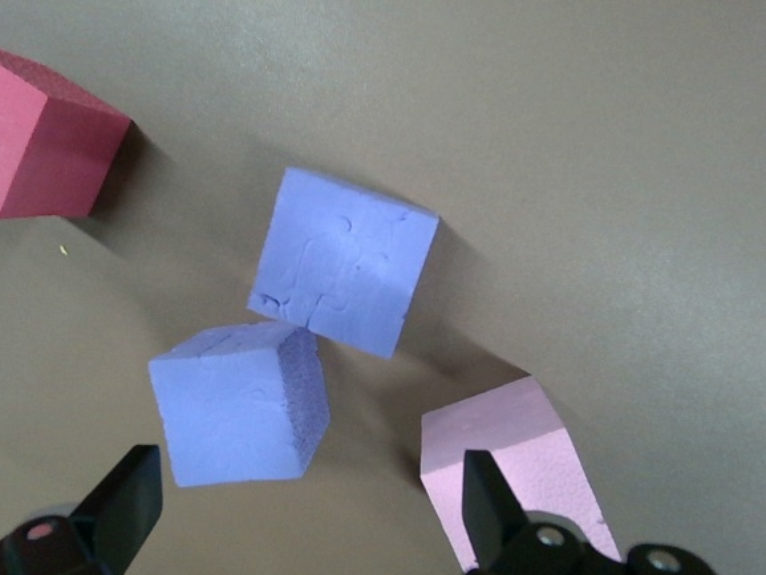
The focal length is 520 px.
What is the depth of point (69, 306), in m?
0.290
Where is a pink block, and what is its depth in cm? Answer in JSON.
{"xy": [12, 136], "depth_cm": 21.5}
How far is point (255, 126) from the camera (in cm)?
25.7
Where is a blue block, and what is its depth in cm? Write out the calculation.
Pixel: (345, 250)
Edges: (267, 236), (414, 287)
Apparent size = √((414 − 267)² + (287 − 236)²) = 156 px
Real size ≈ 6.1 cm
Distance from the camera = focal length × real size / apparent size = 520 × 6.1 / 156 = 20.3 cm
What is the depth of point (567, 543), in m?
0.102
